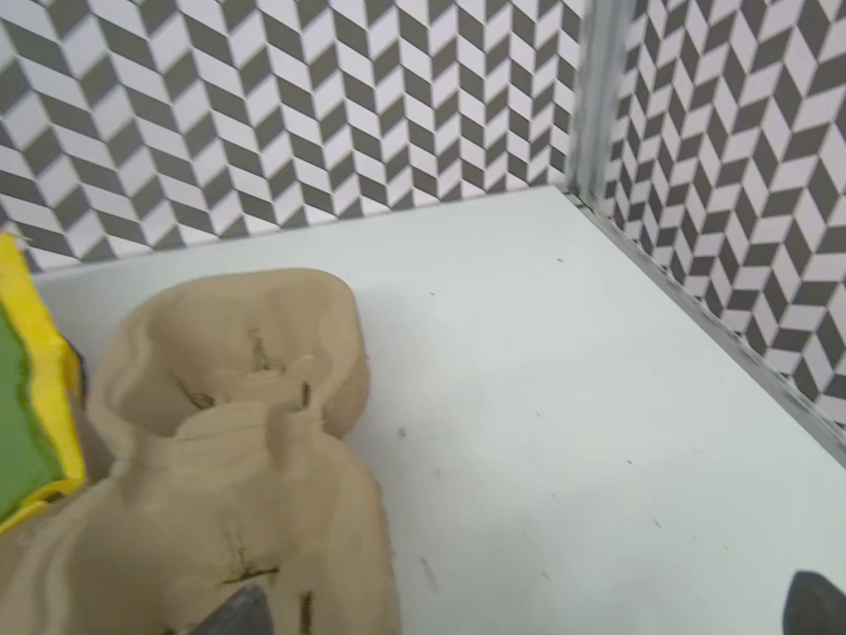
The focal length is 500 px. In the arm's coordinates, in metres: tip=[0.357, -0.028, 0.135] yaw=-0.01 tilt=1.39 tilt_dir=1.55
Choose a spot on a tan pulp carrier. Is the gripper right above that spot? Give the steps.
Tan pulp carrier: pixel (238, 480)
Where the gripper would land: below the picture
Gap right in the picture ≈ -0.091 m
Gap up in the picture ≈ 0.069 m
Picture right, in the arm's axes = (cos(yaw), sin(yaw)) = (cos(-0.01), sin(-0.01)) = (1.000, -0.010)
Picture up, in the arm's axes = (-sin(yaw), cos(yaw)) = (0.010, 1.000)
Move = gap right * picture right + gap up * picture up = -0.091 * (1.000, -0.010) + 0.069 * (0.010, 1.000) = (-0.090, 0.070) m
Target = tip + move = (0.357, -0.028) + (-0.090, 0.070) = (0.267, 0.042) m
Length of the move = sqrt((-0.090)^2 + 0.070^2) = 0.114 m
Lined up (within 0.02 m)? 0.114 >= 0.02, so no
